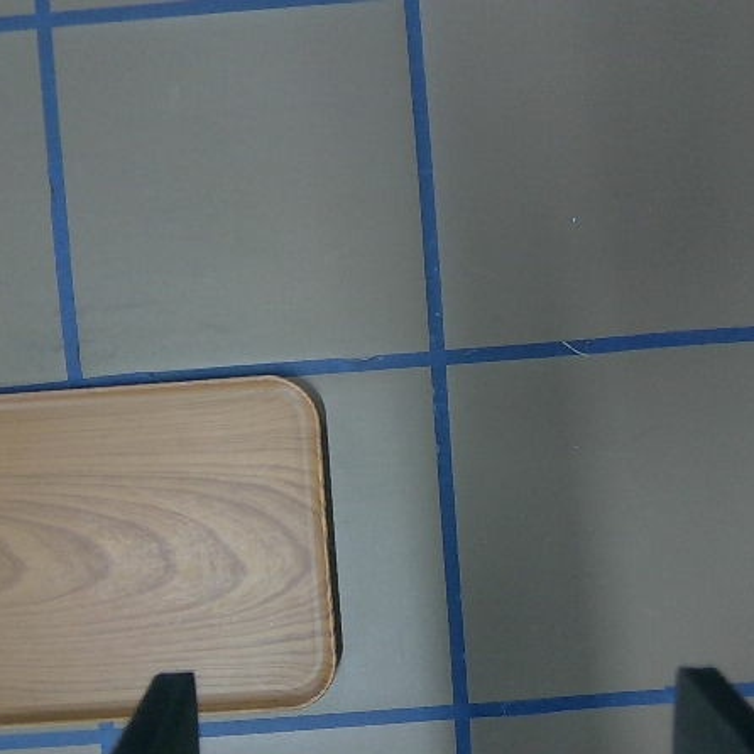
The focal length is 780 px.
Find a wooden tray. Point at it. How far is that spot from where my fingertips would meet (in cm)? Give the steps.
Where the fingertips would meet: at (430, 690), depth ≈ 16.0 cm
Wooden tray: at (70, 545), depth ≈ 53.0 cm
Ahead = object depth − fingertip depth = 53.0 − 16.0 = 37.0 cm
Right of the fingertips ≈ -21.5 cm
Down from the fingertips ≈ 3.5 cm
Distance = √(ahead² + right² + down²) = √(37.0² + (-21.5)² + 3.5²) = 42.9 cm
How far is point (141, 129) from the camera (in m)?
0.52
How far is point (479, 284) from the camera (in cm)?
52.1
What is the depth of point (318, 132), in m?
0.52
